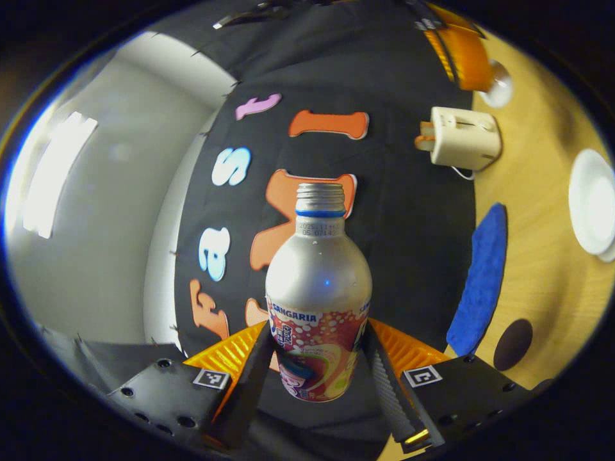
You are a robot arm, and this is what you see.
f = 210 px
1. How far back from the lens is the spot at (339, 220)?
The camera is 10.4 cm from the spot at (339, 220).
2. Camera-wise, the spot at (369, 216) or the spot at (335, 371), which is closer?
Pretty sure it's the spot at (335, 371).
3. Any idea how far the spot at (245, 319) is from the spot at (316, 216)?
Best guess: 65.8 cm.
4. I want the one farther from the camera, the spot at (364, 120) or the spot at (245, 319).
The spot at (245, 319) is farther.
5. I'd like to know the distance between the spot at (339, 220) and the spot at (293, 250).
That's roughly 2.9 cm.
6. What's the camera depth reading for the spot at (316, 216)?
That's 10.1 cm.
7. Find the depth of the spot at (293, 250).
Around 10.5 cm.
